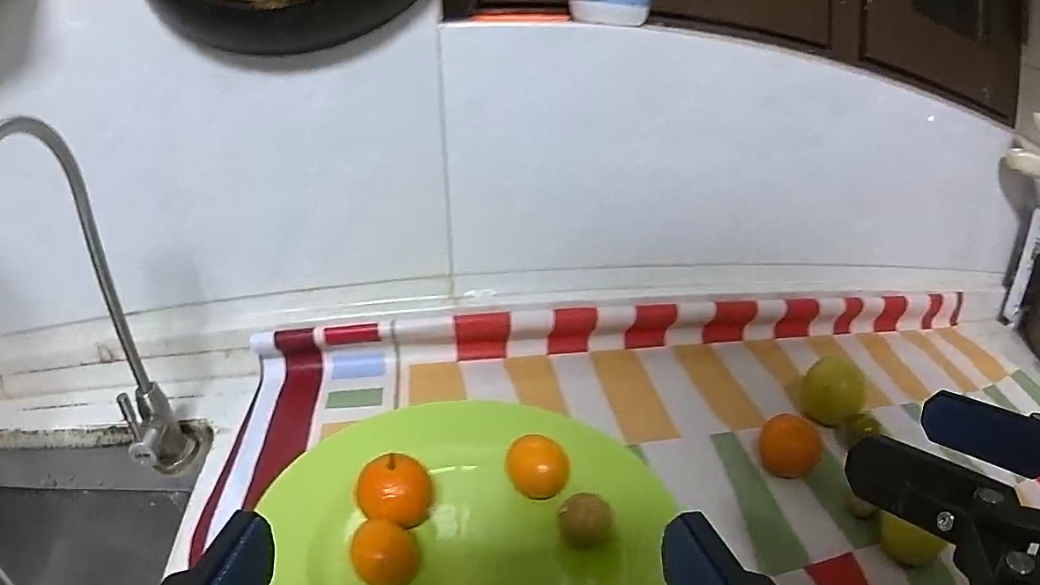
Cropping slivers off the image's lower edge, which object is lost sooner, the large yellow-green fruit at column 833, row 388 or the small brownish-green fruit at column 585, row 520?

the small brownish-green fruit

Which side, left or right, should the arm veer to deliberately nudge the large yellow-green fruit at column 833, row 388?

right

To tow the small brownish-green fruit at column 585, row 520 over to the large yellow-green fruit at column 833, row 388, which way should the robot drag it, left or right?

right

